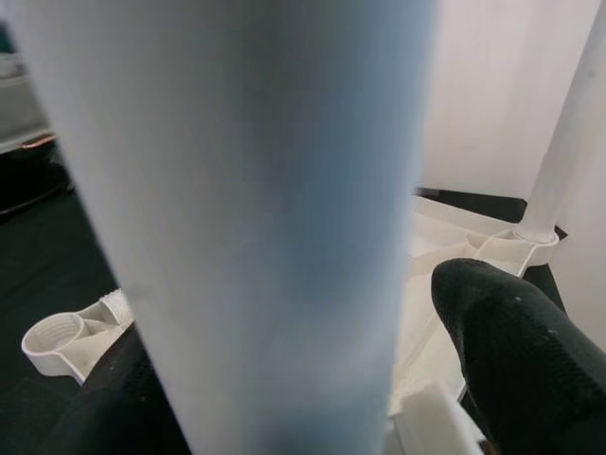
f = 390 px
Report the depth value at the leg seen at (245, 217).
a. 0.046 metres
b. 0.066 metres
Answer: a
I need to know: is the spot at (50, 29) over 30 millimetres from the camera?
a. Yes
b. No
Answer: a
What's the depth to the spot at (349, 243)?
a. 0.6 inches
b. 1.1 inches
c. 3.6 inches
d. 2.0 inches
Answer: d
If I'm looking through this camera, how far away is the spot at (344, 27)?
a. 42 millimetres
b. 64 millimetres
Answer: a
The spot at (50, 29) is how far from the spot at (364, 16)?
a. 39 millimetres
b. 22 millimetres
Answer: a
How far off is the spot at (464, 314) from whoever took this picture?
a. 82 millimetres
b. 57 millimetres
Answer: a
